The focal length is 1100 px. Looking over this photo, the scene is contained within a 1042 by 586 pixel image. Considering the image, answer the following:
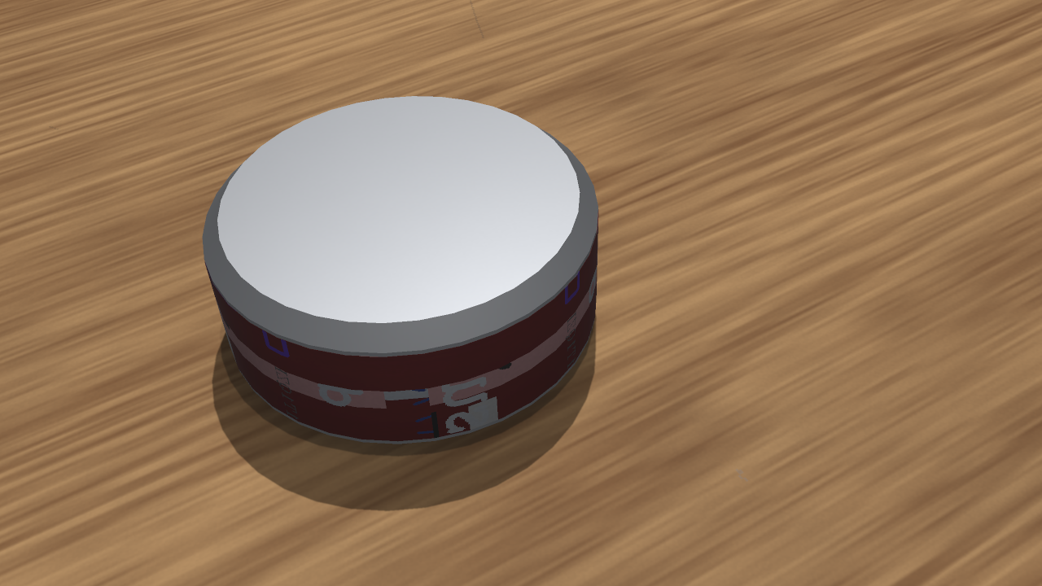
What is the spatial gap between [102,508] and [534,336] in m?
0.093

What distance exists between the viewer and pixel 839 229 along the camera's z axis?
277 millimetres

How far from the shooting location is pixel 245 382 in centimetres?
24.5

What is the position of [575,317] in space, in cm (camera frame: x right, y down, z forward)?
(1.2, 0.5, 23.1)

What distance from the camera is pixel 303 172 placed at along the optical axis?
9.55 inches

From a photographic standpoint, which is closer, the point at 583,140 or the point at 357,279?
the point at 357,279

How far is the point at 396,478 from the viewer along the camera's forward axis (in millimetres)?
225

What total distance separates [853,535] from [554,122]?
0.151 m

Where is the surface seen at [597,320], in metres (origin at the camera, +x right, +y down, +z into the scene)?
(0.018, 0.006, 0.256)

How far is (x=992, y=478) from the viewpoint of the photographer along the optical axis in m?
0.220

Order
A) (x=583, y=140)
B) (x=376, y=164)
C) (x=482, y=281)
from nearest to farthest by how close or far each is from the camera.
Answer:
(x=482, y=281) < (x=376, y=164) < (x=583, y=140)

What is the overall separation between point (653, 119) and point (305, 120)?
0.106 m

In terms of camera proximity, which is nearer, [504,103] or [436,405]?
[436,405]

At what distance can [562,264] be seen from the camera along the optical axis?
0.221 meters

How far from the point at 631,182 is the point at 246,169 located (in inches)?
4.05

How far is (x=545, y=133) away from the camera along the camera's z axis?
25.1 cm

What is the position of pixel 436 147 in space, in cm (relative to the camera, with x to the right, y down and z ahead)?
(-1.9, -3.3, 24.8)

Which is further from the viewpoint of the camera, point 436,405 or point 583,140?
point 583,140

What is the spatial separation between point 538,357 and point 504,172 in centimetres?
4.3

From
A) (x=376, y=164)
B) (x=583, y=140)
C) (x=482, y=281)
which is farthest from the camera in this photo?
(x=583, y=140)

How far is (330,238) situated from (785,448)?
103 millimetres

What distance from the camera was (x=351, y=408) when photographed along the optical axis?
0.220 m

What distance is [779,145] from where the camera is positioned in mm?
304
